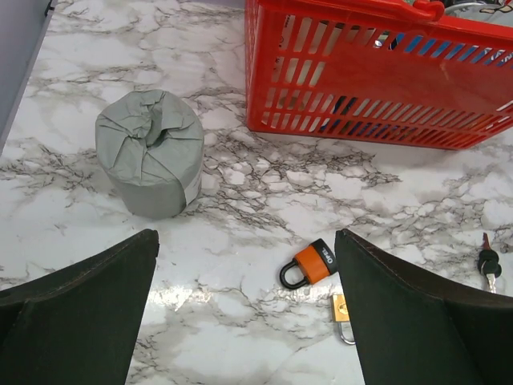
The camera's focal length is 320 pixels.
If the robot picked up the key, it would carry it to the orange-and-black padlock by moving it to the left in the frame.
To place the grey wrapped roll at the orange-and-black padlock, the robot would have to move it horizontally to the right in the image.
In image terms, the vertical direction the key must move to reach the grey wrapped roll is up.
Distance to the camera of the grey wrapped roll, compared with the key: closer.
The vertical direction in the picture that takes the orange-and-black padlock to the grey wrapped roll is up.
